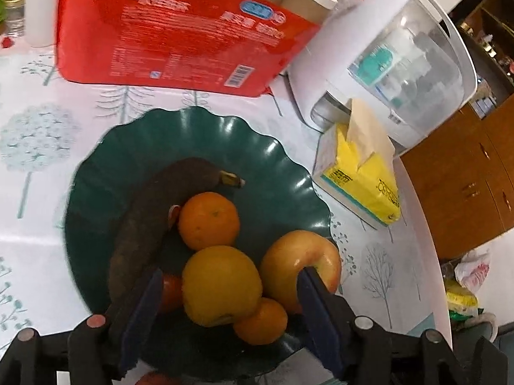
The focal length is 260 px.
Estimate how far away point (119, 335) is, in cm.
7.0
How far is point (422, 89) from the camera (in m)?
0.30
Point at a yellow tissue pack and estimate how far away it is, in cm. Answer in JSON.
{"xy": [361, 182], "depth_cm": 28.6}
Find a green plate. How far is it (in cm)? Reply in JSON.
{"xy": [278, 200], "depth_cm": 26.3}
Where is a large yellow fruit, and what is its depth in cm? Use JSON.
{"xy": [222, 289], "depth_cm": 14.7}
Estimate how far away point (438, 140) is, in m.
1.29
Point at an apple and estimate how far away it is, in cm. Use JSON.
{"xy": [299, 250], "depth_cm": 17.9}
